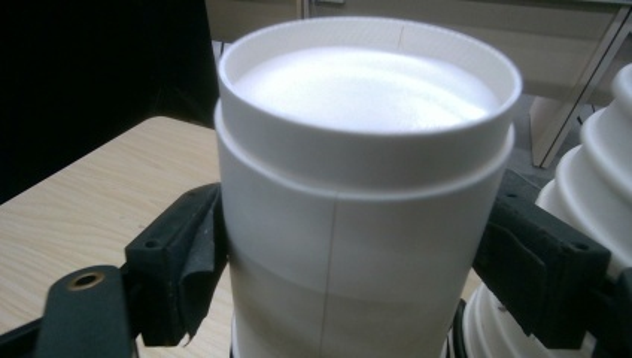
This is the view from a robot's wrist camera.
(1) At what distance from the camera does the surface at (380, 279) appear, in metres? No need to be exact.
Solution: Around 0.06 metres
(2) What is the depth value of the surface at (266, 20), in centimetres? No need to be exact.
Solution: Around 167 centimetres
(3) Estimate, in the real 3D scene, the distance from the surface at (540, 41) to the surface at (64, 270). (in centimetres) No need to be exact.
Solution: Around 154 centimetres
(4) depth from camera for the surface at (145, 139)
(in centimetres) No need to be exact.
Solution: Around 51 centimetres
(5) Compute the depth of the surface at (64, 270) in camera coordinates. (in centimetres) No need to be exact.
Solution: Around 33 centimetres
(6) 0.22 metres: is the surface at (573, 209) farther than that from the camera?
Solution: No
